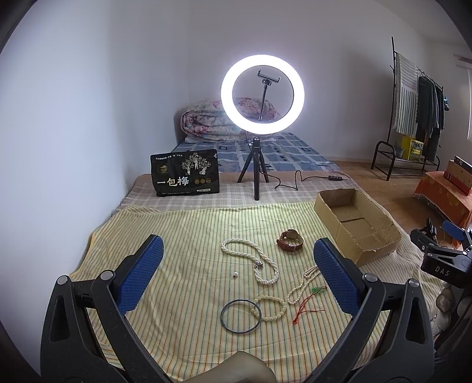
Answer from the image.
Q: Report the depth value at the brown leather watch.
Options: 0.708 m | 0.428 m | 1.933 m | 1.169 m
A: 0.428 m
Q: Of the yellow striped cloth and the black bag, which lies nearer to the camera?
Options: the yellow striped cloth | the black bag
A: the yellow striped cloth
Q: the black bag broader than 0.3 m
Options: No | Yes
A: No
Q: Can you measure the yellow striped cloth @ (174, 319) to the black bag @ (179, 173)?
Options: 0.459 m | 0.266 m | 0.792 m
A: 0.459 m
